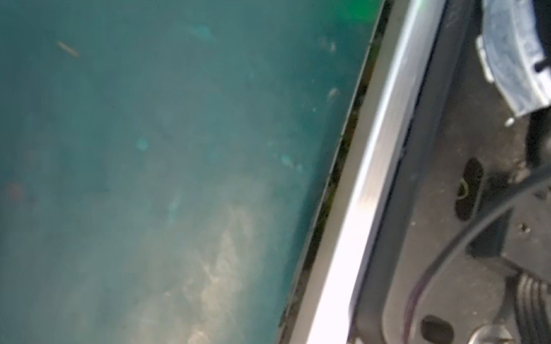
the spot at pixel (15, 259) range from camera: 8 centimeters
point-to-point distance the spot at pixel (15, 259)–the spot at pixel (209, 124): 5 centimeters
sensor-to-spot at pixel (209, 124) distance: 10 centimeters
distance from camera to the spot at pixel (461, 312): 11 centimeters
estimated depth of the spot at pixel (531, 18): 11 centimeters
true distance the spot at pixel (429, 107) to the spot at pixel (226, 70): 5 centimeters
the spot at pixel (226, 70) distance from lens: 10 centimeters
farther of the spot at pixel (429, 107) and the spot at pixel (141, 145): The spot at pixel (429, 107)
